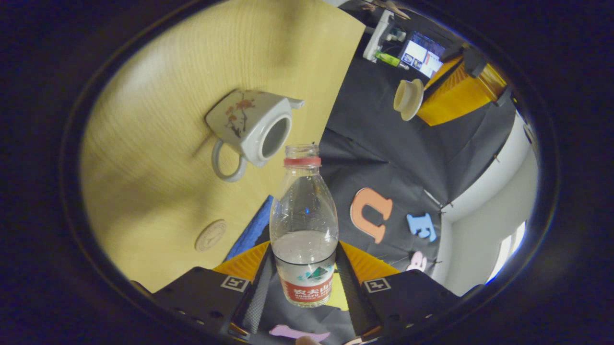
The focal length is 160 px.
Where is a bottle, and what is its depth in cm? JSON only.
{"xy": [303, 225], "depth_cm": 11.0}
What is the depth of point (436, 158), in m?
0.78
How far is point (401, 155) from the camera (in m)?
0.80
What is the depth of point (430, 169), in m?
0.79
